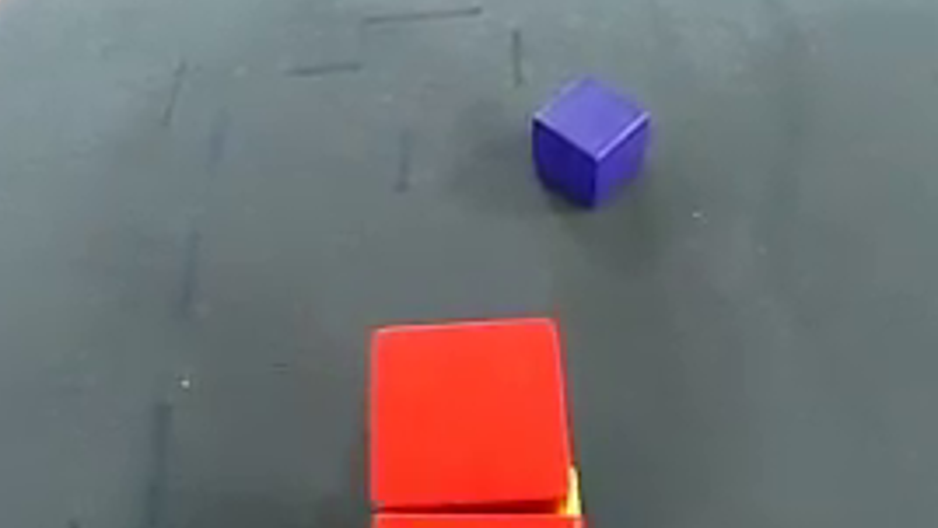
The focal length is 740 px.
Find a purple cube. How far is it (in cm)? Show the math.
Pixel: (593, 134)
Opposite edges: (546, 185), (632, 98)
Apparent span = sqrt((632 - 546)^2 + (185 - 98)^2) = 122 px
Real span ≈ 4.6 cm
Distance = focal length * real span / apparent span = 740 * 4.6 / 122 = 27.9 cm
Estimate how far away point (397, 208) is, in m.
0.281
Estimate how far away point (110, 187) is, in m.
0.300
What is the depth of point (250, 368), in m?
0.252
